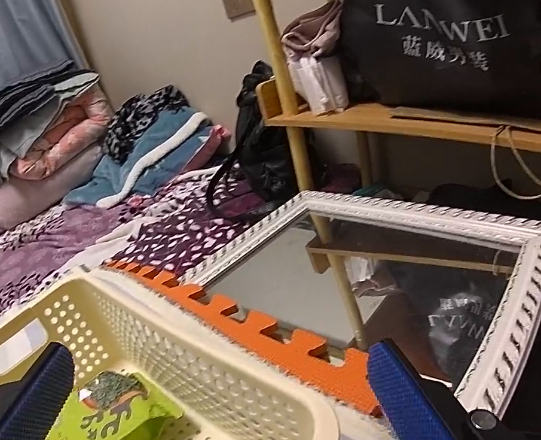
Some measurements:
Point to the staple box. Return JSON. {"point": null}
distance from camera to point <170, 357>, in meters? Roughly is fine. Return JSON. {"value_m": 0.22}
